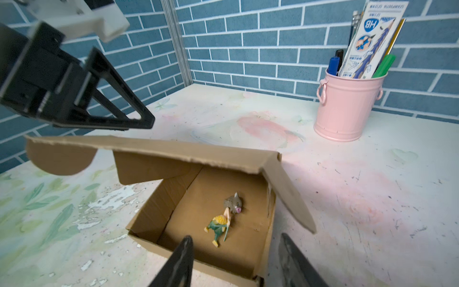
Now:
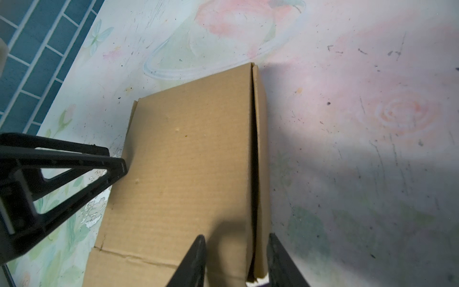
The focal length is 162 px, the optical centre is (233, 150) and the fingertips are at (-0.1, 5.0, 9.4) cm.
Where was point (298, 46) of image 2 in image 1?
[300, 157]
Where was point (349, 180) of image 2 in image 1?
[329, 245]
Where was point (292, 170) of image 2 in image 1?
[289, 227]
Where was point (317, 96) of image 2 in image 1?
[310, 185]
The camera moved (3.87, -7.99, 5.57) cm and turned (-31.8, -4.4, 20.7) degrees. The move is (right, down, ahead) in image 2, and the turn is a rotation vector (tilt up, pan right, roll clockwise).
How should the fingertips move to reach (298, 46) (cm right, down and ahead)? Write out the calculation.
Same point in image 1: (300, 157)
Lens distortion: small, but non-square pixels can throw off triangulation
Estimated depth ≈ 19.4 cm
Right of the camera ≈ 7.8 cm
Down from the camera ≈ -11.6 cm
Offset = (right, down, depth) − fingertips = (7.8, -11.6, 19.4) − (-0.1, 5.0, 9.4) = (7.9, -16.6, 10.0) cm
Between the fingers? no
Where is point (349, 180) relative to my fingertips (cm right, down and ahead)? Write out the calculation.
Same point in image 1: (329, 245)
Lens distortion: small, but non-square pixels can throw off triangulation
Estimated depth ≈ 14.3 cm
Right of the camera ≈ 10.2 cm
Down from the camera ≈ 2.5 cm
Offset = (right, down, depth) − fingertips = (10.2, 2.5, 14.3) − (-0.1, 5.0, 9.4) = (10.3, -2.5, 4.9) cm
Between the fingers? no
